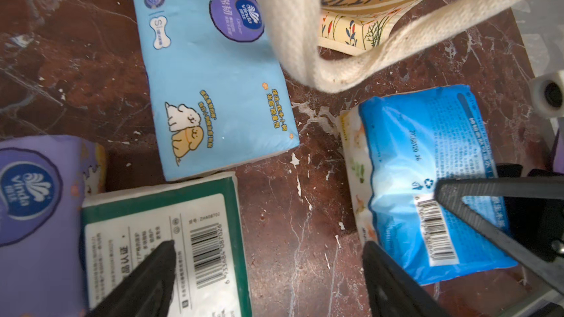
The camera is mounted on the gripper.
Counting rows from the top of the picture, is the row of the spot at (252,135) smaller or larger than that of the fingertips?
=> smaller
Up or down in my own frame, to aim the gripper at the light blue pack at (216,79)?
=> up
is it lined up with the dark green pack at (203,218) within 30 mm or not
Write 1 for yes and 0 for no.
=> 0
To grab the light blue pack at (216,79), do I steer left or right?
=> left
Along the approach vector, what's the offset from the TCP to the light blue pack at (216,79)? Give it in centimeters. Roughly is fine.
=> about 9 cm
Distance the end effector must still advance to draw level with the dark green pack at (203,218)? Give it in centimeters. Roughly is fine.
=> about 4 cm
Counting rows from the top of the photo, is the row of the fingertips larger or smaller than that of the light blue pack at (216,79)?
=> larger
